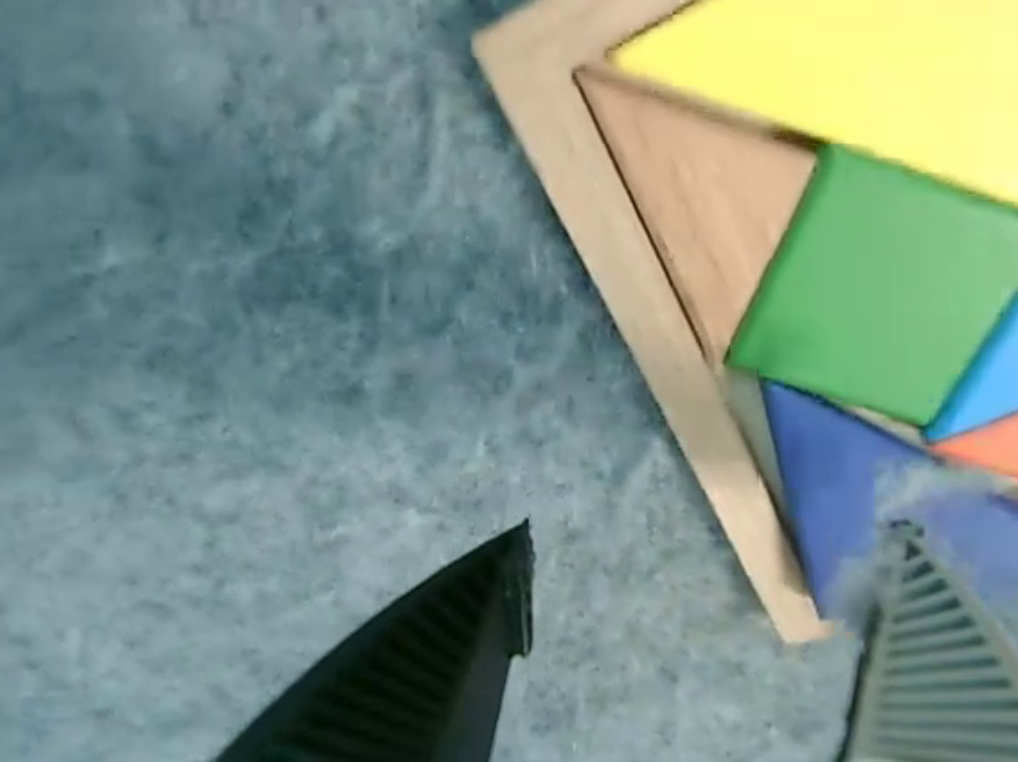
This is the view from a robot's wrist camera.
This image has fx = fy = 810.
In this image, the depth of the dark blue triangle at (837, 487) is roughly 13 centimeters.
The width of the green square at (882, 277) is 3 centimeters.
